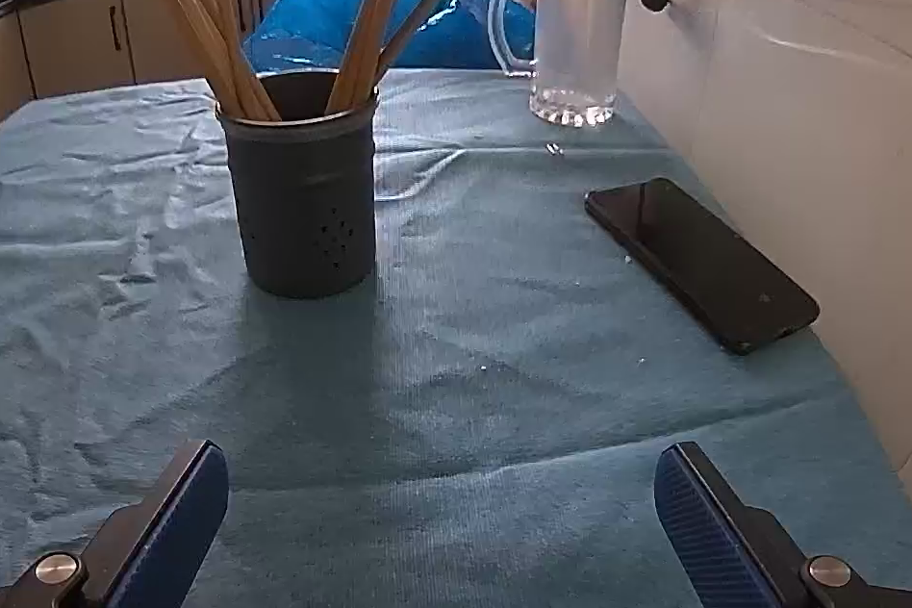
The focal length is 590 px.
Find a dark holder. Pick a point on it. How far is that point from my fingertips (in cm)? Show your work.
Where the fingertips would meet: pixel (445, 446), depth ≈ 12.9 cm
Dark holder: pixel (303, 195), depth ≈ 27.2 cm
Forward = object depth - fingertip depth = 27.2 - 12.9 = 14.3 cm
Right of the fingertips ≈ -6.5 cm
Down from the fingertips ≈ -7.8 cm
Distance = √(forward² + right² + down²) = √(14.3² + (-6.5)² + (-7.8)²) = 17.5 cm
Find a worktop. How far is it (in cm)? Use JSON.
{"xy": [452, 580], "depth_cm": 18.8}
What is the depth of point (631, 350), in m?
0.284
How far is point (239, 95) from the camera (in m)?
0.274
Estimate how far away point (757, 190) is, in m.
0.525
